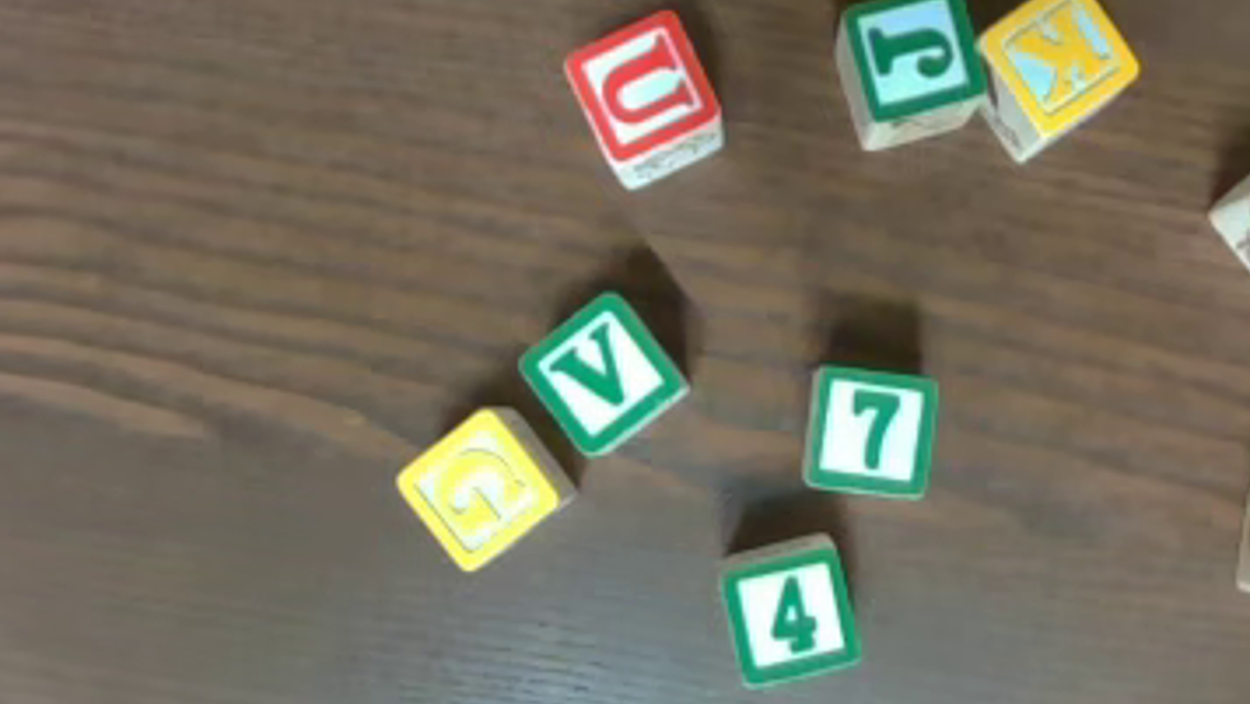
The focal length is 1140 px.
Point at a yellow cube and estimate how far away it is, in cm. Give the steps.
Location: (488, 485)
Edge pixels: (431, 527), (542, 441)
Apparent span = √((542 − 431)² + (527 − 441)²) = 140 px
Physical span ≈ 3.4 cm
Distance = focal length × physical span ÷ apparent span = 1140 × 3.4 ÷ 140 = 27.7 cm
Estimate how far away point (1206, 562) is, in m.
0.31
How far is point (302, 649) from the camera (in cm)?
31.1
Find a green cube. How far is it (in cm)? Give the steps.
Location: (603, 376)
Edge pixels: (552, 415), (654, 336)
Apparent span = √((654 − 552)² + (415 − 336)²) = 129 px
Physical span ≈ 3.2 cm
Distance = focal length × physical span ÷ apparent span = 1140 × 3.2 ÷ 129 = 28.3 cm
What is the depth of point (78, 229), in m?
0.31
